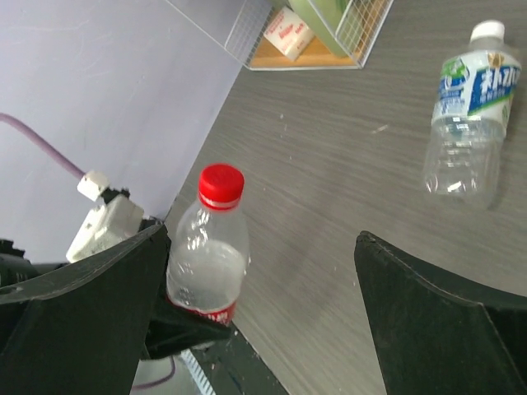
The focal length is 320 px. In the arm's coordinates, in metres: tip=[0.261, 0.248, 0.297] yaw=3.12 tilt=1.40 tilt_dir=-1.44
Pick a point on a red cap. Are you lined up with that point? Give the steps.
Red cap: pixel (222, 181)
Where the gripper would land, going straight down: (443, 304)
Gap right in the image ≈ -0.052 m
Gap up in the image ≈ 0.057 m
Image right, in the arm's axes = (cos(yaw), sin(yaw)) = (cos(3.12), sin(3.12)) = (-1.000, 0.022)
Image up, in the arm's axes = (-sin(yaw), cos(yaw)) = (-0.022, -1.000)
Move = gap right * image right + gap up * image up = -0.052 * (-1.000, 0.022) + 0.057 * (-0.022, -1.000) = (0.051, -0.058) m
New position = tip + move = (0.261, 0.248) + (0.051, -0.058) = (0.312, 0.190) m
Distance to move = sqrt(0.051^2 + (-0.058)^2) = 0.077 m
Lined up (within 0.02 m)? 0.077 >= 0.02, so no
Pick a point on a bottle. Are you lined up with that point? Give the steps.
Bottle: pixel (480, 77)
Where the gripper would land, going straight down: (443, 304)
Gap right in the image ≈ 0.100 m
Gap up in the image ≈ 0.193 m
Image right, in the arm's axes = (cos(yaw), sin(yaw)) = (cos(3.12), sin(3.12)) = (-1.000, 0.022)
Image up, in the arm's axes = (-sin(yaw), cos(yaw)) = (-0.022, -1.000)
Move = gap right * image right + gap up * image up = 0.100 * (-1.000, 0.022) + 0.193 * (-0.022, -1.000) = (-0.104, -0.191) m
New position = tip + move = (0.261, 0.248) + (-0.104, -0.191) = (0.157, 0.057) m
Distance to move = sqrt((-0.104)^2 + (-0.191)^2) = 0.217 m
Lined up (within 0.02 m)? 0.217 >= 0.02, so no
